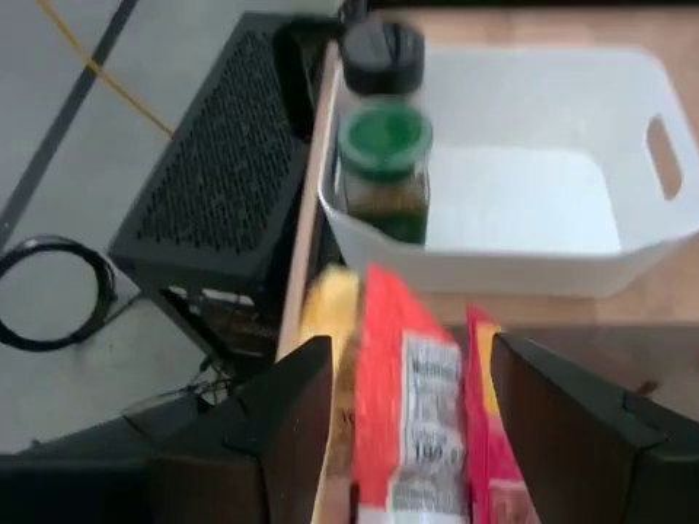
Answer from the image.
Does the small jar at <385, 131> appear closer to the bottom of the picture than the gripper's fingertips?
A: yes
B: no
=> B
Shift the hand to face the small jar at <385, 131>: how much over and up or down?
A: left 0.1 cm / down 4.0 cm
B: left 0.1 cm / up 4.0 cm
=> B
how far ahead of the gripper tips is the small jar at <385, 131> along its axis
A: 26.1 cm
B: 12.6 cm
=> B
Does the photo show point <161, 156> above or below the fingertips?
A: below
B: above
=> B
